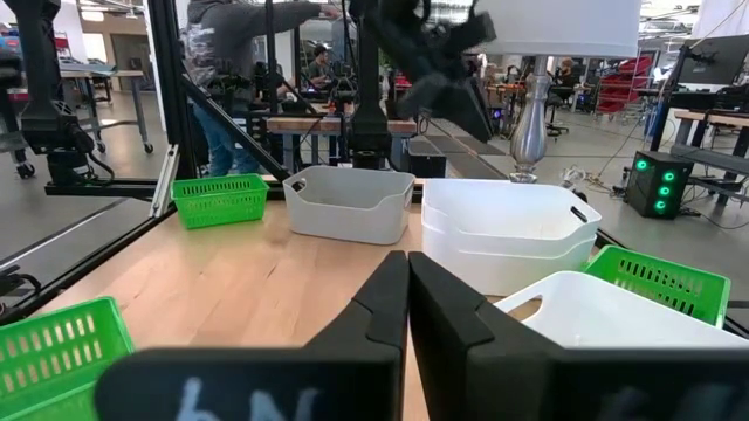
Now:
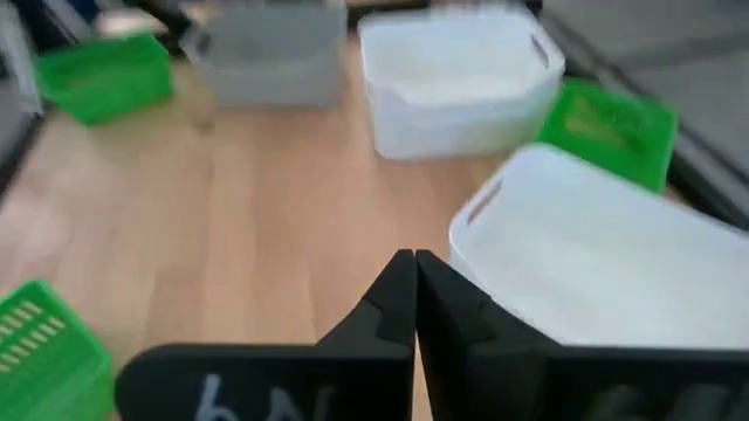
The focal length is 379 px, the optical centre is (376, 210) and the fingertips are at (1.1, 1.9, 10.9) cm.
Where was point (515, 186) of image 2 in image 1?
[555, 302]
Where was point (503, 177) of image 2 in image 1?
[543, 291]
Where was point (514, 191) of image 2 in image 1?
[555, 307]
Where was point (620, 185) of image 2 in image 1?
[655, 305]
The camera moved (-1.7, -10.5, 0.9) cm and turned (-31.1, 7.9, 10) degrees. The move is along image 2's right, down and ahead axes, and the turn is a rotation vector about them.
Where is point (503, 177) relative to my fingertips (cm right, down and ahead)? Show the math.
In image 1: (543, 291)
Lens distortion: small
Corrected for the turn = (543, 291) rotated by (31.1, -7.9, -10) degrees = (483, 54)
Disparity in y = 54 - 177 = -123 px
Pixels from centre = 54 - 210 = -156 px
Depth = (focal length * move down - pixels from centre * move ahead) / disparity = (379 * (-10.5) - (-156) * 0.9) / (-123) = (-3979.5 - (-140.4)) / (-123) = -3839.1 / (-123) = 31.2 cm
Right of the camera = (x - centre x) * depth / focal length = (503 - 376) * 31.2 / 379 = 10.5 cm
Down from the camera = (y - centre y) * depth / focal length = (177 - 210) * 31.2 / 379 = -2.7 cm
Offset = (right, down, depth) - fingertips = (10.5, -2.7, 31.2) - (1.1, 1.9, 10.9) = (9.4, -4.6, 20.3) cm
Between the fingers? no
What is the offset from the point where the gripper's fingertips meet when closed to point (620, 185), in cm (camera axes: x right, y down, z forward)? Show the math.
In image 1: (655, 305)
Lens distortion: small
Corrected for the turn = (655, 305) rotated by (31.1, -7.9, -10) degrees = (585, 51)
Disparity in y = 51 - 185 = -134 px
Pixels from centre = 51 - 210 = -159 px
Depth = (focal length * move down - pixels from centre * move ahead) / disparity = (379 * (-10.5) - (-159) * 0.9) / (-134) = (-3979.5 - (-143.1)) / (-134) = -3836.4 / (-134) = 28.6 cm
Right of the camera: about 18.6 cm
Down from the camera: about -2.0 cm
Offset = (right, down, depth) - fingertips = (18.6, -2.0, 28.6) - (1.1, 1.9, 10.9) = (17.5, -3.9, 17.7) cm
Between the fingers? no
